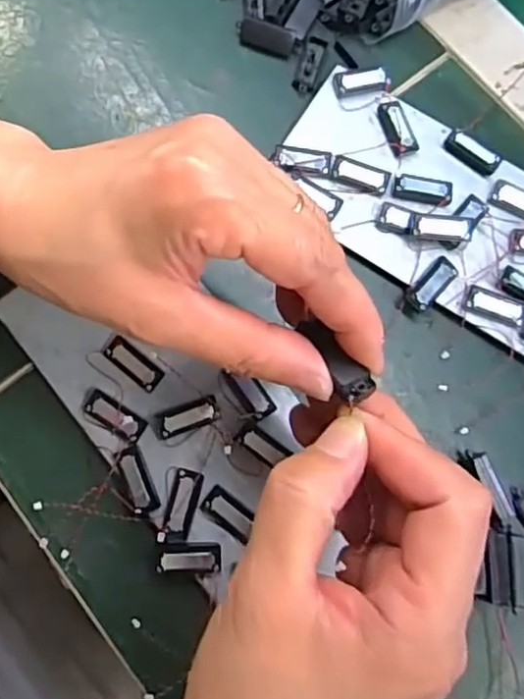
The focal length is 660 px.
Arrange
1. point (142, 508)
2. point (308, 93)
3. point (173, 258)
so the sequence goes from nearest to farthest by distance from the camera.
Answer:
1. point (173, 258)
2. point (142, 508)
3. point (308, 93)

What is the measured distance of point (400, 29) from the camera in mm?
328

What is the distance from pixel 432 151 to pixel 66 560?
0.251 m

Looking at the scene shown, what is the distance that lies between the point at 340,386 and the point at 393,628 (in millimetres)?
69

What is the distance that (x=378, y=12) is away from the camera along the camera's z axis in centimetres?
32.4

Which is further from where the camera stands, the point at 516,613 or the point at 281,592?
the point at 516,613

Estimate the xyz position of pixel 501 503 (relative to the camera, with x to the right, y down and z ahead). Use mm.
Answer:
(100, 64, 298)

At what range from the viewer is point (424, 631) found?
18.8cm

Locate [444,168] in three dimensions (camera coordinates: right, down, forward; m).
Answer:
(0.087, -0.088, 0.322)

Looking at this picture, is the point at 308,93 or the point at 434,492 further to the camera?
the point at 308,93

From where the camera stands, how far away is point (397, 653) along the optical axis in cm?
18.9

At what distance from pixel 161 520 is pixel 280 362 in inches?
4.27

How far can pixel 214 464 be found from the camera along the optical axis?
288 millimetres

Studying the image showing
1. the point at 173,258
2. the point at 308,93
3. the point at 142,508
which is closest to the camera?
the point at 173,258

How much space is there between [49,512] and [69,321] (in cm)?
8.2

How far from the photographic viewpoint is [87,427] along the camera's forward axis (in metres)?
0.285

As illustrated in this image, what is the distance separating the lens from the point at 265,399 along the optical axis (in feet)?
0.957

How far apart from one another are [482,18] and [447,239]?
130mm

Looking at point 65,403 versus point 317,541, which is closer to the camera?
point 317,541

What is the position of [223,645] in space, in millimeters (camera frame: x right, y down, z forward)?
(-12, 86, 203)

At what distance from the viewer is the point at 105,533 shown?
286 millimetres

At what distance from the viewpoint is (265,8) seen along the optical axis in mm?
331

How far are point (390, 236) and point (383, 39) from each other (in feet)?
0.347
